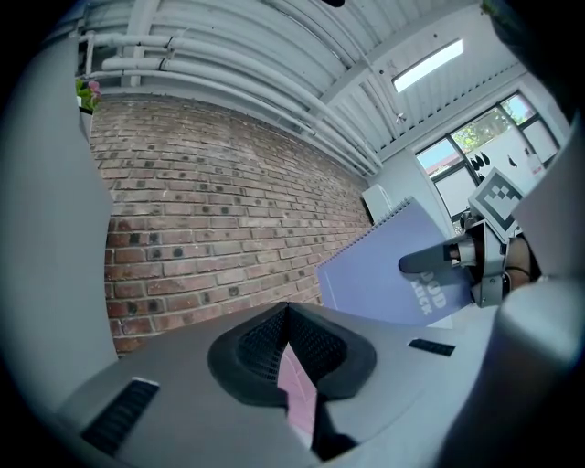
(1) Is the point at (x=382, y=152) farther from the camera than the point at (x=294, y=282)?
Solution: Yes
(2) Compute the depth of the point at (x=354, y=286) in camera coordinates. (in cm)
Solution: 22.4 centimetres
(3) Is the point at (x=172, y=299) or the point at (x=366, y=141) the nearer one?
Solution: The point at (x=172, y=299)
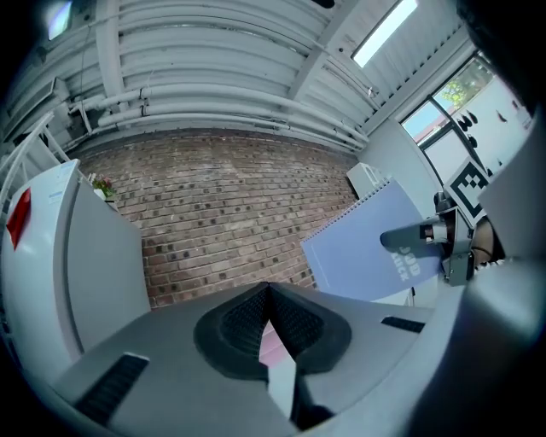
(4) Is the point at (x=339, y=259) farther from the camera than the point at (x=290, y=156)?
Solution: No
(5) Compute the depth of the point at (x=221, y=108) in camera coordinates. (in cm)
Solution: 92.5 centimetres
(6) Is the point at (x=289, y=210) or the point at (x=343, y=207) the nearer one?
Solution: The point at (x=289, y=210)
